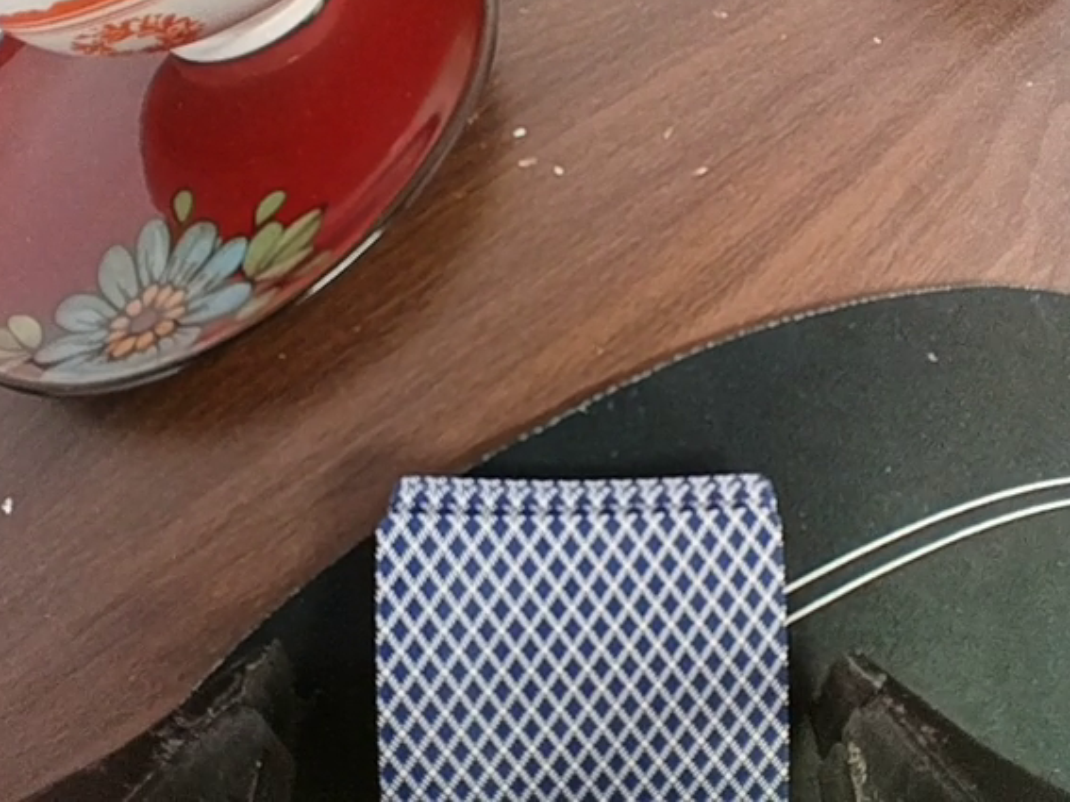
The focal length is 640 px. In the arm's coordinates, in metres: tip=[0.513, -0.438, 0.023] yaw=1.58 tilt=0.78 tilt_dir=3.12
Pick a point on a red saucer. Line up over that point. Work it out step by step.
Red saucer: pixel (131, 208)
Where the gripper would land: (554, 696)
Gap right in the image ≈ -0.096 m
Gap up in the image ≈ 0.092 m
Image right, in the arm's axes = (cos(yaw), sin(yaw)) = (cos(1.58), sin(1.58)) = (-0.009, 1.000)
Image up, in the arm's axes = (-sin(yaw), cos(yaw)) = (-1.000, -0.009)
Move = gap right × image right + gap up × image up = -0.096 × (-0.009, 1.000) + 0.092 × (-1.000, -0.009) = (-0.091, -0.097) m
New position = tip + move = (0.513, -0.438) + (-0.091, -0.097) = (0.422, -0.535) m
Distance to move = √((-0.091)² + (-0.097)²) = 0.133 m
Lined up already (within 0.02 m)? 0.133 ≥ 0.02, so no
